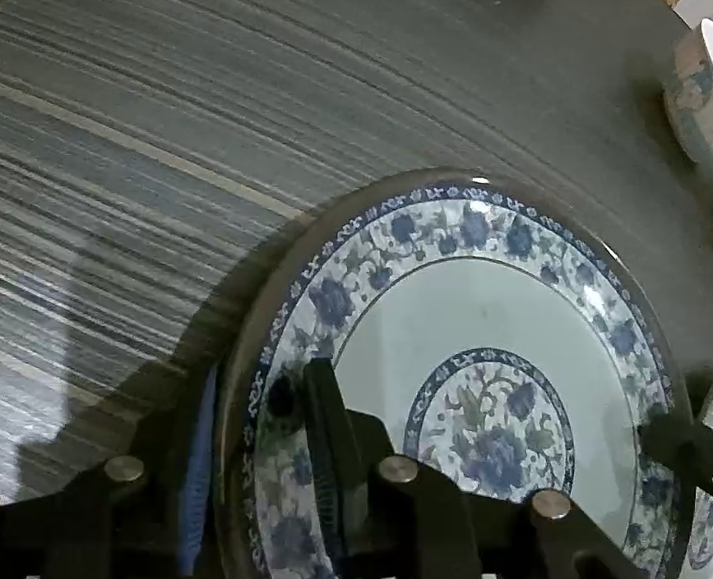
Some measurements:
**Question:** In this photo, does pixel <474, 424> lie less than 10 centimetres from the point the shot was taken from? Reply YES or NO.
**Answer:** NO

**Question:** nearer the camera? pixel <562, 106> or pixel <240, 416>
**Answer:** pixel <240, 416>

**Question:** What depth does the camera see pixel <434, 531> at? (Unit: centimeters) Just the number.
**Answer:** 7.0

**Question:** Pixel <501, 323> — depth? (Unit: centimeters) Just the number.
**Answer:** 18.5

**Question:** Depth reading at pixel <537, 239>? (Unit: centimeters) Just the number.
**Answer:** 19.5

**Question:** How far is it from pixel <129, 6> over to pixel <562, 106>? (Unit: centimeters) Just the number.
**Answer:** 21.7

